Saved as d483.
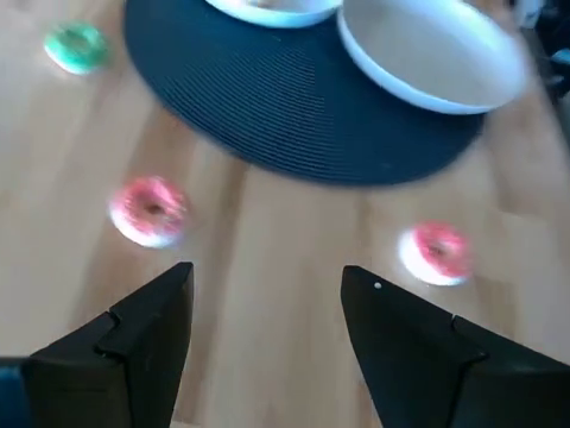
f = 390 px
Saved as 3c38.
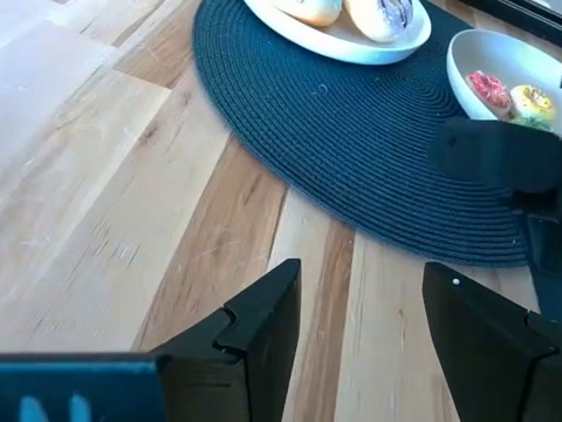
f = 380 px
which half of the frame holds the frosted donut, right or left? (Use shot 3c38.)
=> Right.
